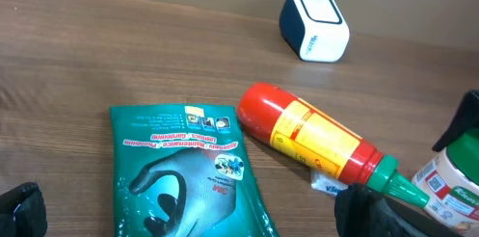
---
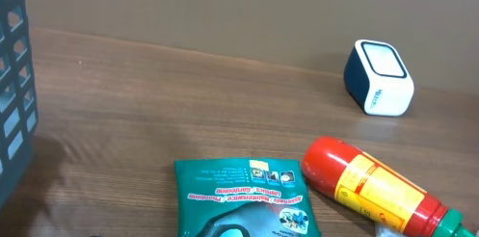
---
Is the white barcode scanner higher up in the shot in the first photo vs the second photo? yes
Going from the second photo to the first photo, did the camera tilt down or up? down
